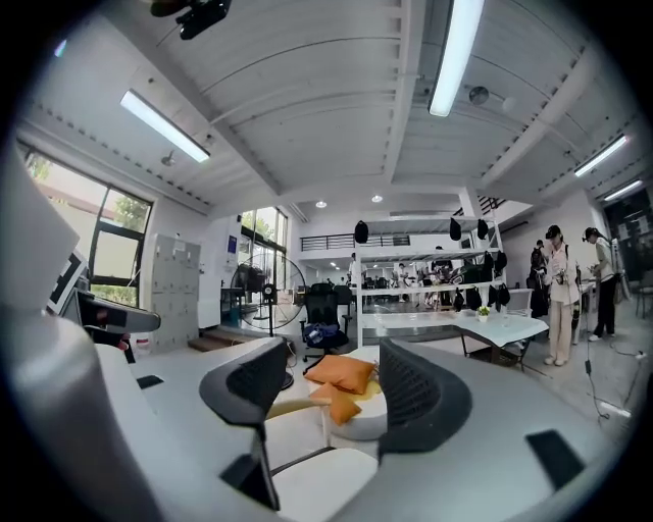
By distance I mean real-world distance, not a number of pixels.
Euclidean the spot at (290, 139)–the spot at (322, 321) - 2.7 metres
measured depth of the spot at (290, 139) - 1.8 metres
far object the spot at (212, 307) vs the spot at (322, 321) - the spot at (212, 307)
the spot at (450, 183) depth estimate - 2.3 metres
camera-to-spot at (200, 227) distance - 3.1 metres
camera-to-spot at (459, 219) distance - 1.7 metres
